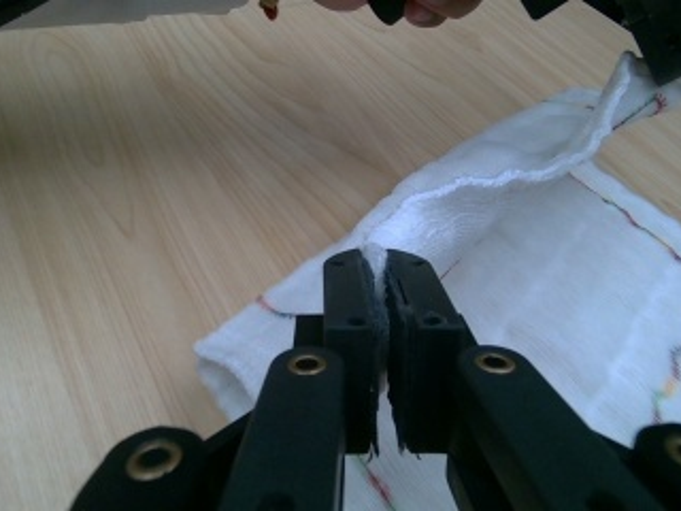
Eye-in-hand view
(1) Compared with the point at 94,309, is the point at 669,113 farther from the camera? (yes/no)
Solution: yes
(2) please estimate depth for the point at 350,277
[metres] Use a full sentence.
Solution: In this image, the depth of the point at 350,277 is roughly 0.092 metres.
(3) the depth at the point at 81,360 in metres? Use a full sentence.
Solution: The camera sees the point at 81,360 at a depth of 0.173 metres.
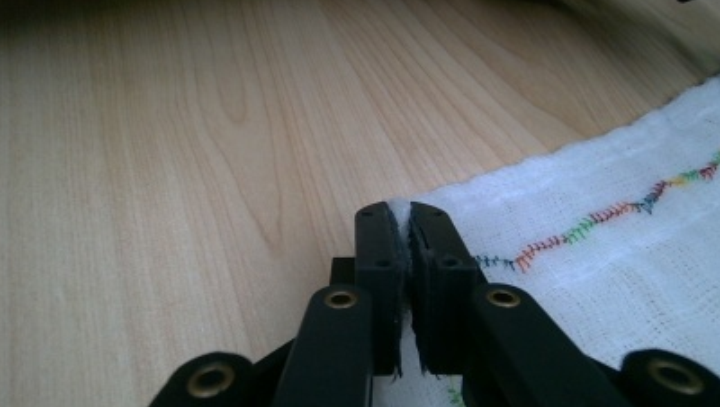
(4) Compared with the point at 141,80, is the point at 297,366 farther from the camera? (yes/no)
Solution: no
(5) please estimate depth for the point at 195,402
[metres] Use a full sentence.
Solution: In this image, the depth of the point at 195,402 is roughly 0.052 metres.
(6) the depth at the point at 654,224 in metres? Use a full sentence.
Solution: The camera sees the point at 654,224 at a depth of 0.120 metres.
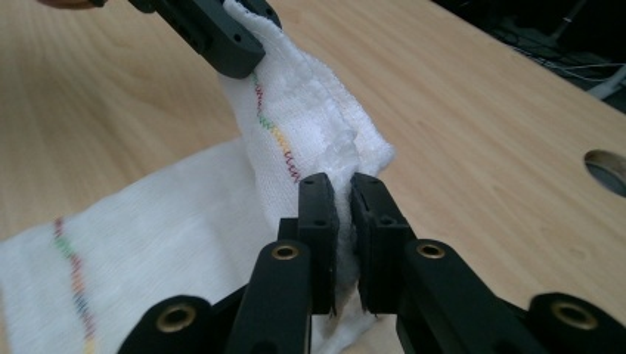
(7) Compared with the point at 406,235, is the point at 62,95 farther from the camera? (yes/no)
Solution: yes
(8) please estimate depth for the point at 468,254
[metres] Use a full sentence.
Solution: In this image, the depth of the point at 468,254 is roughly 0.195 metres.
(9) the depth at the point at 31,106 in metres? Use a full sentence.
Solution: The camera sees the point at 31,106 at a depth of 0.231 metres.
